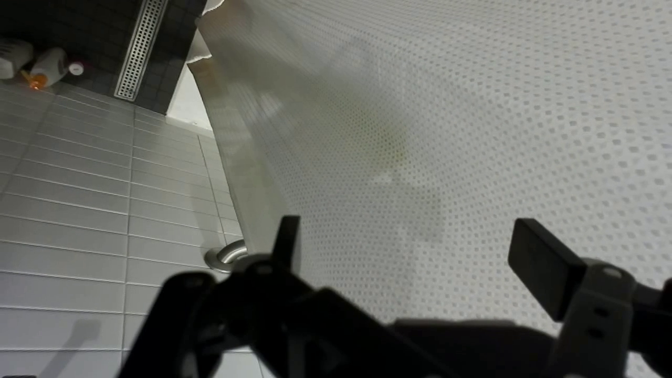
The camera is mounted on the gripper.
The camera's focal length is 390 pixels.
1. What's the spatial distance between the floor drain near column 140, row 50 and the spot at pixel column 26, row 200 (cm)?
Close to 76 centimetres.
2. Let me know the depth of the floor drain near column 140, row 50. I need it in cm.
Estimated at 134 centimetres.
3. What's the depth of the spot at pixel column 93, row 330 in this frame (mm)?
Close to 607 millimetres.
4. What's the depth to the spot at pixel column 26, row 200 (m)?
0.78 metres or so.
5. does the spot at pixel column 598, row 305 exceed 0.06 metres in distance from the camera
yes
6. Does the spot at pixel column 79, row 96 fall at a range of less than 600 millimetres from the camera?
no
